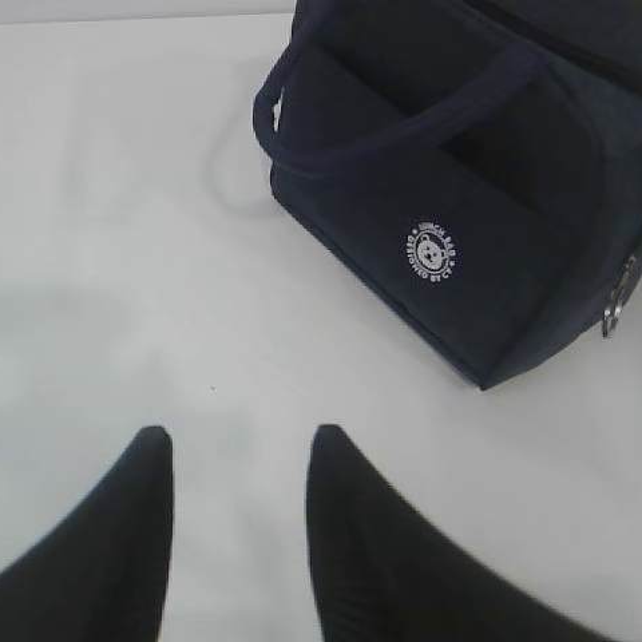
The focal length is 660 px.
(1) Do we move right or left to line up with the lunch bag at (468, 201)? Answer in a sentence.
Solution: To reach the lunch bag at (468, 201), the hand has to go right.
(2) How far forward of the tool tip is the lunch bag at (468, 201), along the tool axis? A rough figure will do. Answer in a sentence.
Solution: The along-axis distance from the fingertips to the lunch bag at (468, 201) works out to 9 in.
